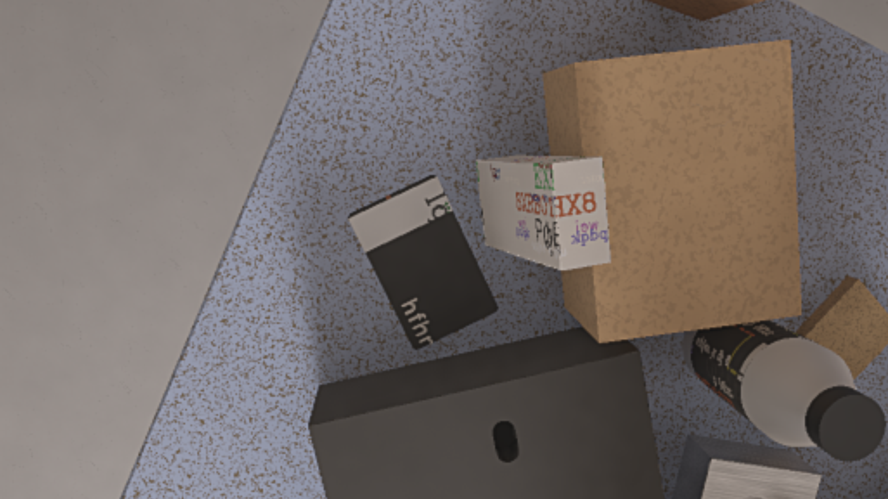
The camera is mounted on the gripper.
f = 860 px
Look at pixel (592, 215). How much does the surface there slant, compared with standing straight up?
78 deg
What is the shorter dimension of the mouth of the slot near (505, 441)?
1.2 cm
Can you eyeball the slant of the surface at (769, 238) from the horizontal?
0 deg
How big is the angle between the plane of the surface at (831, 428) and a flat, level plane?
0 deg
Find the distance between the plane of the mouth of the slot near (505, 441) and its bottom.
2.1 cm
